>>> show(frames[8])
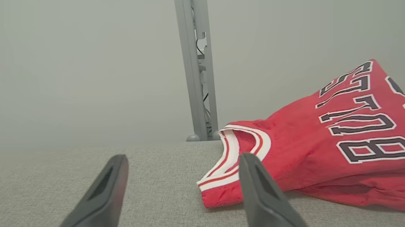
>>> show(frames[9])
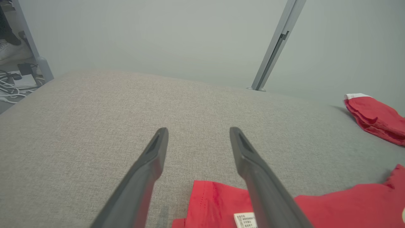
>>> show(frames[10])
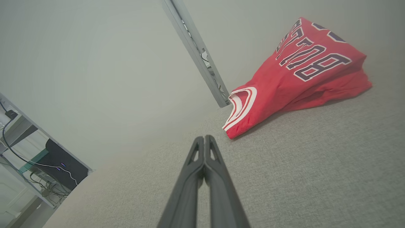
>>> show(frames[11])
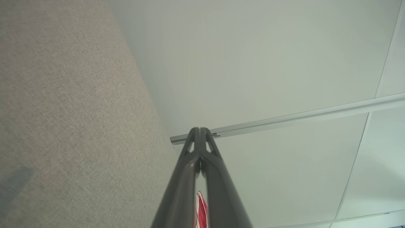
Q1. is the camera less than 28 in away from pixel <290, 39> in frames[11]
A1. Yep.

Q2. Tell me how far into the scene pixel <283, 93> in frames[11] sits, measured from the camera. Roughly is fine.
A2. 22 in.

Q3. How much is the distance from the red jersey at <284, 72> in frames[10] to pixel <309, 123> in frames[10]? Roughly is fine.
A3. 4 in.

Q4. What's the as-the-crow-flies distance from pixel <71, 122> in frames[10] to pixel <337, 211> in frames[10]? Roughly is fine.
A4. 42 in.

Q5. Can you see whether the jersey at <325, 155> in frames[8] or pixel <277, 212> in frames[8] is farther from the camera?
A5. The jersey at <325, 155> in frames[8].

